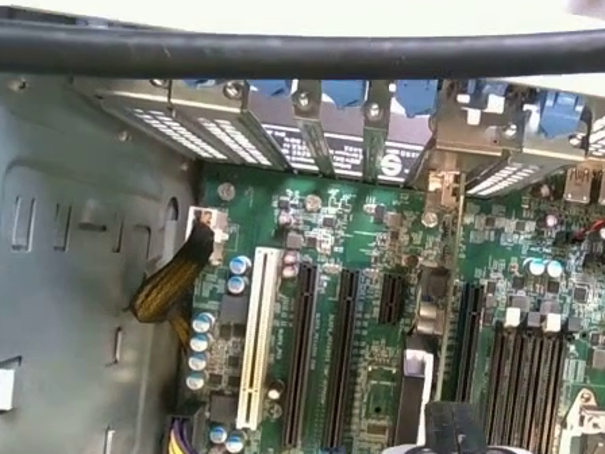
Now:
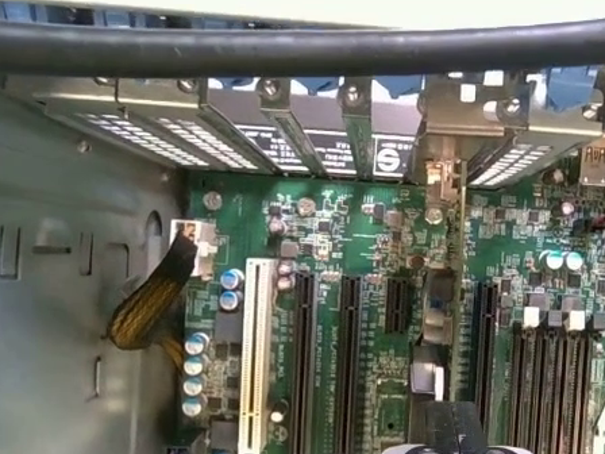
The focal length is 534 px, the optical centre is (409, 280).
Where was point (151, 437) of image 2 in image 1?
[156, 407]
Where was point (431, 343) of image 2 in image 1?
[423, 334]
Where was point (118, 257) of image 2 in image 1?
[141, 237]
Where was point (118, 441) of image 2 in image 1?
[129, 406]
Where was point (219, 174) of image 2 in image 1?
[234, 167]
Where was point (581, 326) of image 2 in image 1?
[557, 328]
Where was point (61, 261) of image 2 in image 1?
[98, 237]
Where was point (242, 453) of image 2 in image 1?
[240, 426]
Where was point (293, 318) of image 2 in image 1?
[294, 304]
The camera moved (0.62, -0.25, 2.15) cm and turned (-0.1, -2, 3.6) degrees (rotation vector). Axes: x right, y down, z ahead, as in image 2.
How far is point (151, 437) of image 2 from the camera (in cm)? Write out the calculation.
Same point in image 1: (156, 407)
Lens distortion: small
With the camera's turn undone = (156, 407) rotated by (0.1, 2, -3.6) degrees = (187, 419)
Shift in x = 187 - 151 = 36 px
Pixels from centre = 187 - 409 = -222 px
Depth = (focal length * move right - pixels from centre * move ahead) / shift = (534 * 0.62 - (-222) * 2.15) / 36 = (331.08 - (-477.3)) / 36 = 808.38 / 36 = 22.5 cm
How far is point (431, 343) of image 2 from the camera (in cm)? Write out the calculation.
Same point in image 1: (423, 334)
Lens distortion: small
With the camera's turn undone = (423, 334) rotated by (0.1, 2, -3.6) degrees = (445, 332)
Shift in x = 445 - 431 = 14 px
Pixels from centre = 445 - 409 = 36 px
Depth = (focal length * move right - pixels from centre * move ahead) / shift = (534 * 0.62 - 36 * 2.15) / 14 = (331.08 - 77.4) / 14 = 253.68 / 14 = 18.1 cm
